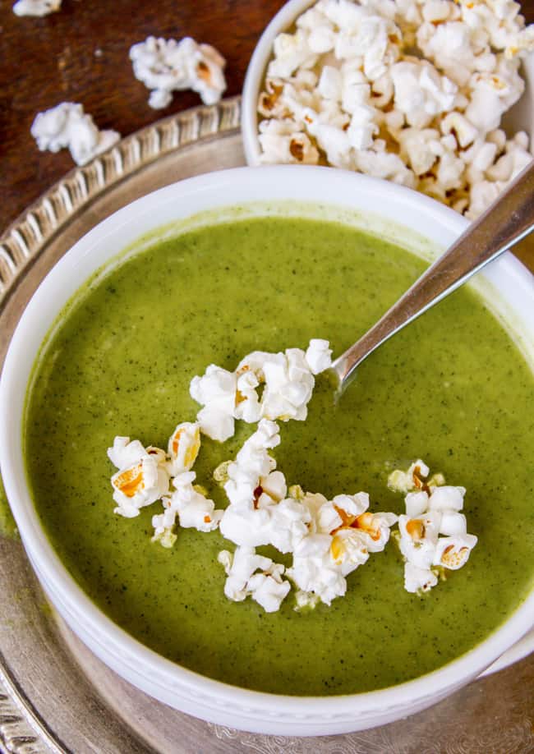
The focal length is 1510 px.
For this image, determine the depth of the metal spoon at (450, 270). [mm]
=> 358 mm
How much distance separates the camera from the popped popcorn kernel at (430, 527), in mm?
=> 342 mm
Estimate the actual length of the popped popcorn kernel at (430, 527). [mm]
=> 28 mm
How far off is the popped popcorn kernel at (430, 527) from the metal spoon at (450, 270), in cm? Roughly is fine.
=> 6 cm
